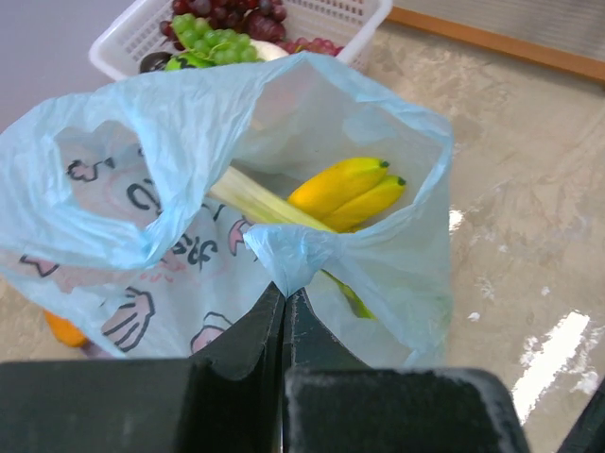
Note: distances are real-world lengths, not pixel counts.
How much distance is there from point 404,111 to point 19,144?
249mm

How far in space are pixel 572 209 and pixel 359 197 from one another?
0.727ft

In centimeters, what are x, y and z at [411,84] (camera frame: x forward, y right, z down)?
(47.9, 13.5, -19.0)

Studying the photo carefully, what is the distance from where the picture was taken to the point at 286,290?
0.129 metres

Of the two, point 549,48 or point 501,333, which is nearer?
point 501,333

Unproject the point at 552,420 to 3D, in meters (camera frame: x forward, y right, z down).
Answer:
(0.306, 0.205, 0.161)

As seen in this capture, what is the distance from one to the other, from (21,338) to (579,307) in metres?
0.634

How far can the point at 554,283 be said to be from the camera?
13.64 inches

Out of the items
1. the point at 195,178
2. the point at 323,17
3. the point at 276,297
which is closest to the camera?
the point at 276,297

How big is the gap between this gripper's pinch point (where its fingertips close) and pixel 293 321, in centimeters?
4.8

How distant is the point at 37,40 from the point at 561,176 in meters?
0.657

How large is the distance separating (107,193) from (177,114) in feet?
0.244

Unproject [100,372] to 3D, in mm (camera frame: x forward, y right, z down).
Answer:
(33, -19, 13)

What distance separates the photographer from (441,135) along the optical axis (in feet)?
0.753

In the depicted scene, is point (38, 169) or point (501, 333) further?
point (501, 333)

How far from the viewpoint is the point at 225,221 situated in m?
0.267

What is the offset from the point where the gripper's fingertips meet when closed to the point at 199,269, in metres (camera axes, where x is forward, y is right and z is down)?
(0.098, -0.064, 0.002)

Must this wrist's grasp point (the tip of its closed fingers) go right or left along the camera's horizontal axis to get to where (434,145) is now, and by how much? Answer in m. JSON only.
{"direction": "right", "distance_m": 0.092}

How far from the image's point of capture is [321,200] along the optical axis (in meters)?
0.350

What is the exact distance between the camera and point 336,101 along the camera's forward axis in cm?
26.3

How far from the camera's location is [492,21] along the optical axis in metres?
0.490

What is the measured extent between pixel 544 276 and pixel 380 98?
9.86 inches

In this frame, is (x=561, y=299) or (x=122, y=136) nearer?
(x=122, y=136)

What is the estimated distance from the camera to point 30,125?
24.0cm

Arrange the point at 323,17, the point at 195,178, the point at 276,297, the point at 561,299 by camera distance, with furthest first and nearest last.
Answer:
the point at 323,17
the point at 561,299
the point at 195,178
the point at 276,297

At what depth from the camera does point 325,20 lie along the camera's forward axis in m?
0.491

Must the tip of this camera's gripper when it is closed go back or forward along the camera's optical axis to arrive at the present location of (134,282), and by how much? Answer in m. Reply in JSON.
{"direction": "forward", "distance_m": 0.082}
